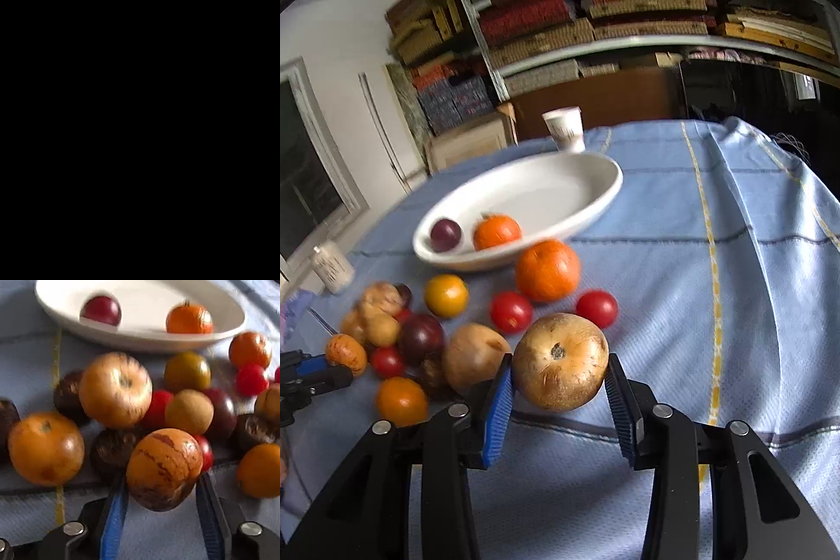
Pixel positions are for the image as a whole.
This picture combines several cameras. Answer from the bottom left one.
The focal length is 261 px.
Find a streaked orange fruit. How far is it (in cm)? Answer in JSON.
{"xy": [164, 468], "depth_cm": 10.5}
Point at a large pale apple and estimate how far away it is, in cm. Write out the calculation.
Pixel: (115, 390)
Endpoints: (83, 371), (147, 409)
Span in pixels = √((147 − 83)² + (409 − 371)²) = 74 px
Actual span ≈ 4.4 cm
Distance = focal length × actual span / span in pixels = 261 × 4.4 / 74 = 15.5 cm
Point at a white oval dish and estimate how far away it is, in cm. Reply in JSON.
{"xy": [140, 281], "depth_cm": 36.0}
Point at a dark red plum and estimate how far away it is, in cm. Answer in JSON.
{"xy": [101, 310], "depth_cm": 21.6}
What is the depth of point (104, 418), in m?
0.144
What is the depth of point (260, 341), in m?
0.243
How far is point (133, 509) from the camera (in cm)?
14.6
